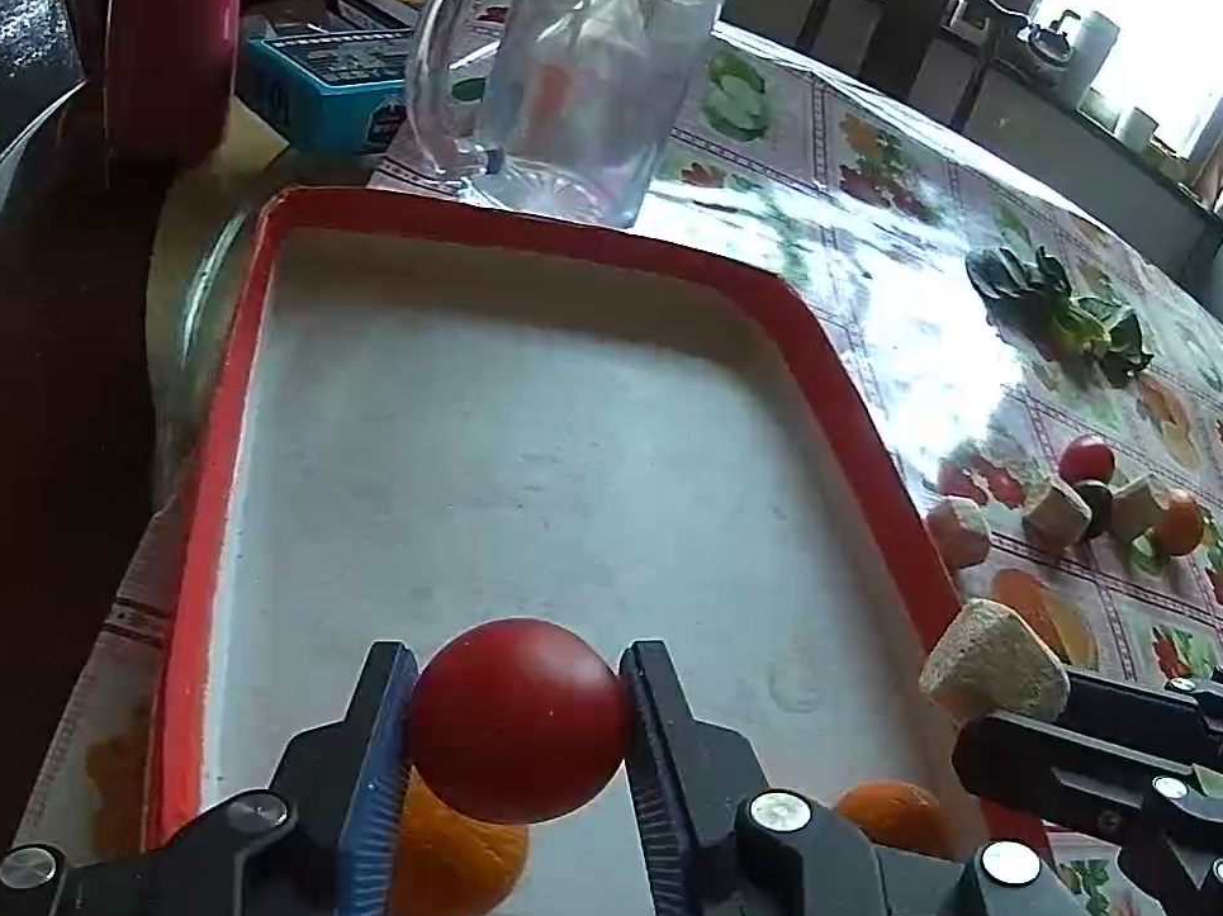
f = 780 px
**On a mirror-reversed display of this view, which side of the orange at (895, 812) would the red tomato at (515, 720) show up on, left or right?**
right

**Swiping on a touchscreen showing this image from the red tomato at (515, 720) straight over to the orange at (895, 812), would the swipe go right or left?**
right

